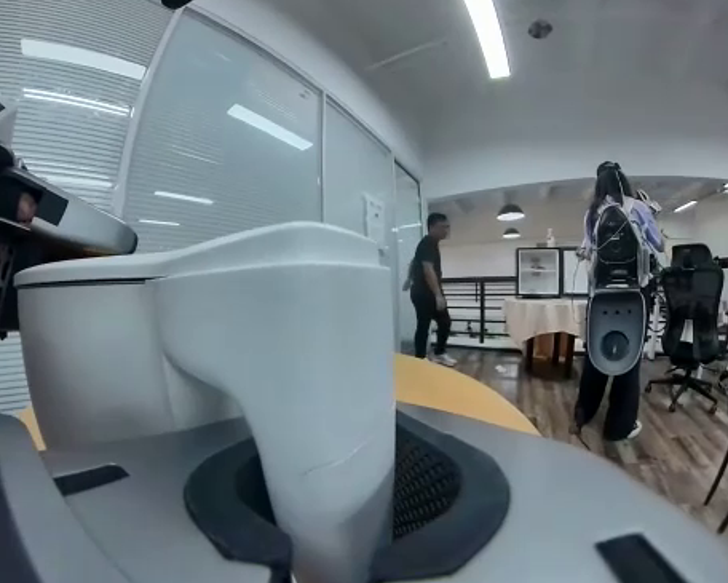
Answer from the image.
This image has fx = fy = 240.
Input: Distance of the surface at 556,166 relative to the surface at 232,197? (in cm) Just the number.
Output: 351.3
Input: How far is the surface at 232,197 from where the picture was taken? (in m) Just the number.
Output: 0.968
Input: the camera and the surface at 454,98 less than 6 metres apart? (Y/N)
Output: Y
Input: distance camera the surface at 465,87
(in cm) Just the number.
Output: 248.5
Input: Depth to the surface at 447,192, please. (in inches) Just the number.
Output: 122.8
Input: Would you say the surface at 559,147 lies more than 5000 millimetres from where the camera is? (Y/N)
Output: N
